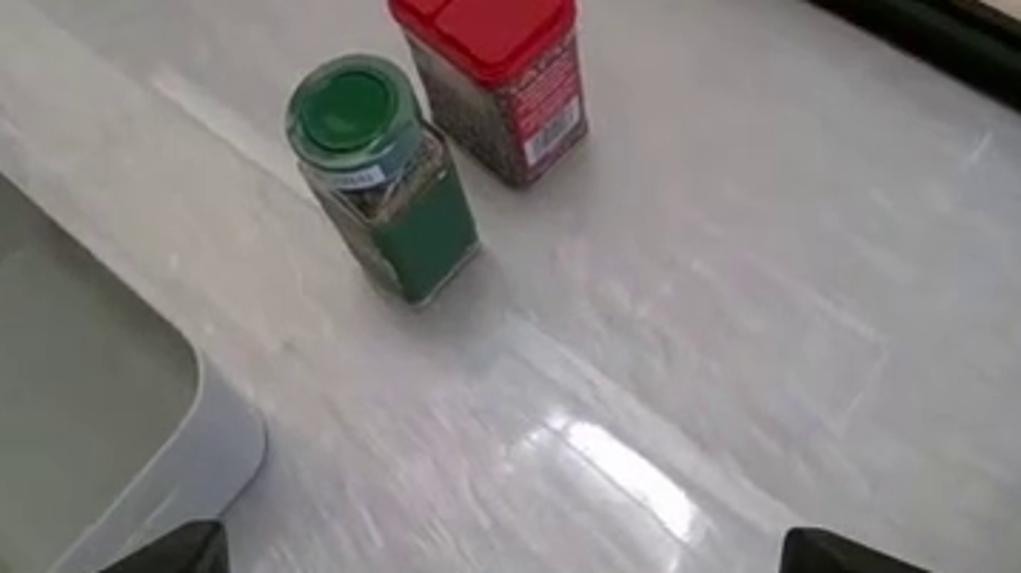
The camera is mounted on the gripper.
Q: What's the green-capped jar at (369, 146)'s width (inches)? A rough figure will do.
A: Roughly 2 in.
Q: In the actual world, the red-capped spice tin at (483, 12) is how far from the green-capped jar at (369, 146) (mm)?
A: Roughly 82 mm.
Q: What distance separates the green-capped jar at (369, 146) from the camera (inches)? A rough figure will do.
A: Roughly 12 in.
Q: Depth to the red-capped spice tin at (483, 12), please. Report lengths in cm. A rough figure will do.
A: Roughly 34 cm.
